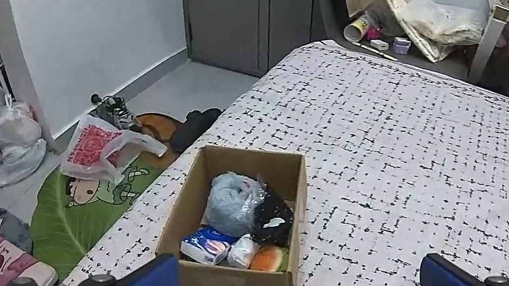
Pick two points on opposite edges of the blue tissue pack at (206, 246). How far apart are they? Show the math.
Actual span ≈ 5.9 cm
Opposite edges: (185, 237), (227, 256)
Span in pixels = √((227 − 185)² + (256 − 237)²) = 46 px
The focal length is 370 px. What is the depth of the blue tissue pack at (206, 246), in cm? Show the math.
Depth = focal length × actual span / span in pixels = 370 × 5.9 / 46 = 47.5 cm
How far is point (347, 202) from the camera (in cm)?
58.1
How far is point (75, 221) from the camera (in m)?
1.047
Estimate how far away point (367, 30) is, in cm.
113.0
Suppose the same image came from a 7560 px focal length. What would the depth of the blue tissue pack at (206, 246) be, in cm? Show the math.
Depth = focal length × actual span / span in pixels = 7560 × 5.9 / 46 = 969.7 cm
